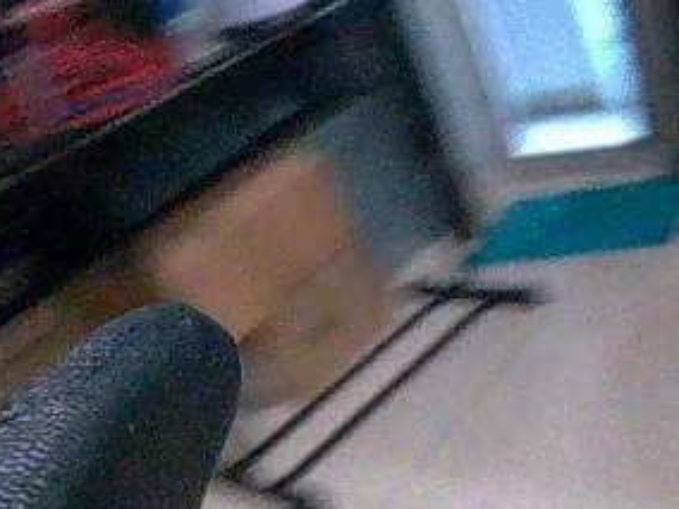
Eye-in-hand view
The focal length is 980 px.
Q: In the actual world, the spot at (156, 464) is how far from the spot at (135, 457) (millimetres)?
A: 4 mm
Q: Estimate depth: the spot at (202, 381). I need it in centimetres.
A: 9.4 cm
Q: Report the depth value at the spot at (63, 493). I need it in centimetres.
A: 6.8 cm
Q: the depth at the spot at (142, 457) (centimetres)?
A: 7.8 cm
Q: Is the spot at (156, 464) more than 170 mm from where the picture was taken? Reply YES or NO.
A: NO
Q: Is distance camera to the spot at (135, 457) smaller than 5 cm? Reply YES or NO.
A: NO
